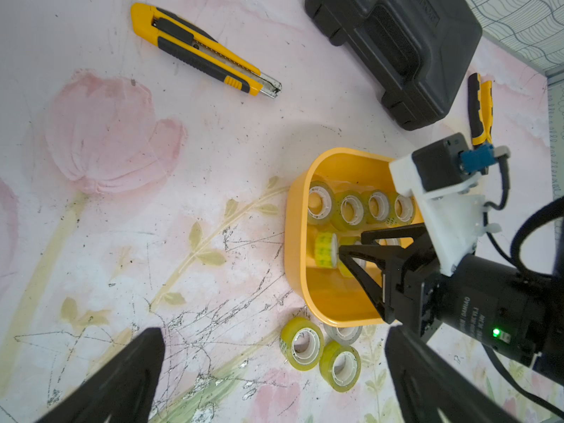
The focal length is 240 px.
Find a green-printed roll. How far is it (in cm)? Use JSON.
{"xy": [348, 215], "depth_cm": 29.6}
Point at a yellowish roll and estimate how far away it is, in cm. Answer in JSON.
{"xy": [398, 212], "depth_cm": 31.7}
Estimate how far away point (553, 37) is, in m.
0.490
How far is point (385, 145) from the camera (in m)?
0.346
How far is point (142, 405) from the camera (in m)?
0.082
